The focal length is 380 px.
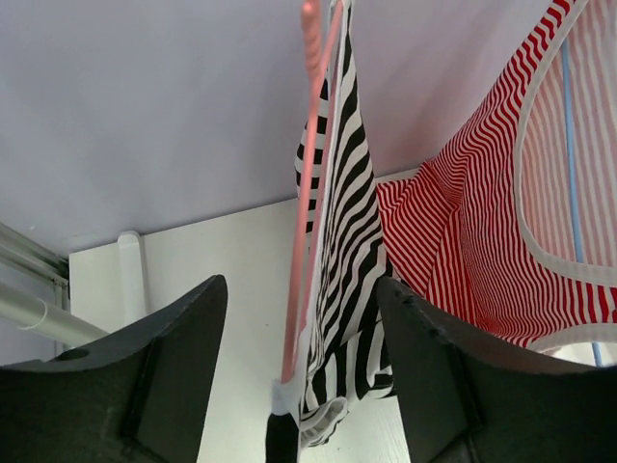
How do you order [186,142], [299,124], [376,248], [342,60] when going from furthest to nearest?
[376,248]
[299,124]
[186,142]
[342,60]

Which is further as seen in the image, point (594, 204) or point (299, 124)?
point (299, 124)

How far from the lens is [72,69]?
309mm

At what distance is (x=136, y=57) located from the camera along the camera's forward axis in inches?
12.45

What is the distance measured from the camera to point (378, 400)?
0.489 metres

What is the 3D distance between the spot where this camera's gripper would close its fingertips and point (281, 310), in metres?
0.399

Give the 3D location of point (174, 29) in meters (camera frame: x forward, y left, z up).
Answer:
(0.304, 0.110, 0.168)

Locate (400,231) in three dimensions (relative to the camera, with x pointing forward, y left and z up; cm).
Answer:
(57.9, -13.9, 0.6)

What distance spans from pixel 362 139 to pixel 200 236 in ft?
1.125

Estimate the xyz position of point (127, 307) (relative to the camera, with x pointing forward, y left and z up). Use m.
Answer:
(0.512, 0.250, -0.099)

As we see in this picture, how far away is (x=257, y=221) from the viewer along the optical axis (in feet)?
1.951

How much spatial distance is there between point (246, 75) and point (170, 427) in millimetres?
345

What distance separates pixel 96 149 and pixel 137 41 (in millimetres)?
142

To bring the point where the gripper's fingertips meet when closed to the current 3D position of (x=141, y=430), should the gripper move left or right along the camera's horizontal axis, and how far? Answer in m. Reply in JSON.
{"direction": "left", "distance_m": 0.032}

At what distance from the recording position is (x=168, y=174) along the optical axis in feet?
1.536

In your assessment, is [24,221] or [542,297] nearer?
[542,297]

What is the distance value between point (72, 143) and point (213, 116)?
0.474ft

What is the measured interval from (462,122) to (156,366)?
1.878 feet

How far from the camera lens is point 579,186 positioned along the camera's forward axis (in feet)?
0.901

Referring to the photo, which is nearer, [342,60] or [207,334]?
[207,334]

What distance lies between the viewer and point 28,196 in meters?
0.430

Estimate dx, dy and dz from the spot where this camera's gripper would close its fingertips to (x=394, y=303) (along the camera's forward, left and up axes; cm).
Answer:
(-2.1, -3.1, -0.4)

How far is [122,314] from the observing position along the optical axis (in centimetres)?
52.7

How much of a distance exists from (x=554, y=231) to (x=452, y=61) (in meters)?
0.245

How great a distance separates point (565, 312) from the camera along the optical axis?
27.5cm

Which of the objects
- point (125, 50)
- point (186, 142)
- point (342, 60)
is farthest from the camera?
point (186, 142)

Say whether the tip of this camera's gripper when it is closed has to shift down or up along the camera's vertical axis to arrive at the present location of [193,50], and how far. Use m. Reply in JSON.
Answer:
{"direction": "up", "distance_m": 0.180}
